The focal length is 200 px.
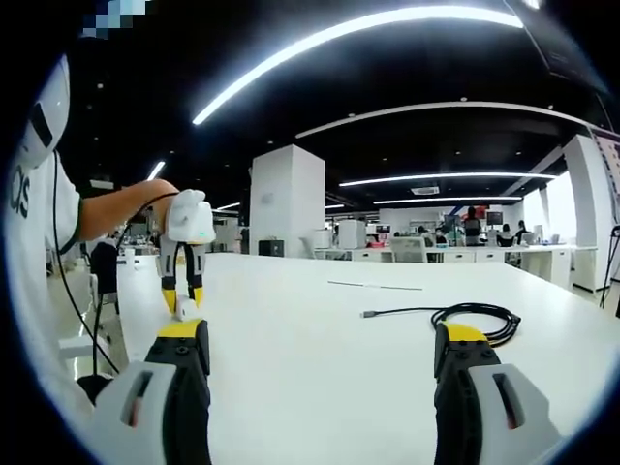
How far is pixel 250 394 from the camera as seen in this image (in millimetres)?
133

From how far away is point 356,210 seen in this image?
533.6cm

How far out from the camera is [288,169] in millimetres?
3404

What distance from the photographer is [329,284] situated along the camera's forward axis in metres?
0.614

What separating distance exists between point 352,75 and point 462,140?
2.467m

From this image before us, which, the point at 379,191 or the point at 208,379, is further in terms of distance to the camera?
the point at 379,191

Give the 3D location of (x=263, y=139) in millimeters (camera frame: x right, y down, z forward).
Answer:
(-1043, -1761, 3317)

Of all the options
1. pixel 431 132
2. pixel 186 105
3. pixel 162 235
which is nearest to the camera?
pixel 162 235

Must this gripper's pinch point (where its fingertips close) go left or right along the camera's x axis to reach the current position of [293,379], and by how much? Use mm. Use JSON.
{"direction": "left", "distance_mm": 39}

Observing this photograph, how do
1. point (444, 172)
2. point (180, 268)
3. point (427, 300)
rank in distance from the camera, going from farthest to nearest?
point (444, 172)
point (180, 268)
point (427, 300)

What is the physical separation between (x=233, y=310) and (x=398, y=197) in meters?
5.695

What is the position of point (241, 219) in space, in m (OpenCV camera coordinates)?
(-1.647, -0.365, 3.999)

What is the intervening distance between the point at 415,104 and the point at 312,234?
8.182ft

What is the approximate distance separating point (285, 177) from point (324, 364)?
11.467ft

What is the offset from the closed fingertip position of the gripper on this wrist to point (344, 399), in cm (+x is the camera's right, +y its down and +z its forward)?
(0.8, 8.4, 0.6)

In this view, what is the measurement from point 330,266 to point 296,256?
7.903 feet

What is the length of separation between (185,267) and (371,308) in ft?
2.844

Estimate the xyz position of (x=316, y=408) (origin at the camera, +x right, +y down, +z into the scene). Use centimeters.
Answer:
(-0.4, 13.9, 12.3)

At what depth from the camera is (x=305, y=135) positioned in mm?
3178

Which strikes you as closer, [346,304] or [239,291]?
[346,304]

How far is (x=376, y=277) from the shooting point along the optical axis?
707mm

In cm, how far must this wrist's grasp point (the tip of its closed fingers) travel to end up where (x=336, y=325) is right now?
20.1

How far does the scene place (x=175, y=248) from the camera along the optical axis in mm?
261

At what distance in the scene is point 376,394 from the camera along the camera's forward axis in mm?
136

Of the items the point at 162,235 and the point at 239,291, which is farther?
the point at 239,291

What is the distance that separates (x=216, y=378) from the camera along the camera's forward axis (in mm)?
147

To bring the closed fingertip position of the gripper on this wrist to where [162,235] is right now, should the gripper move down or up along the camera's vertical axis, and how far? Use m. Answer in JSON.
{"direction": "up", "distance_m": 0.057}
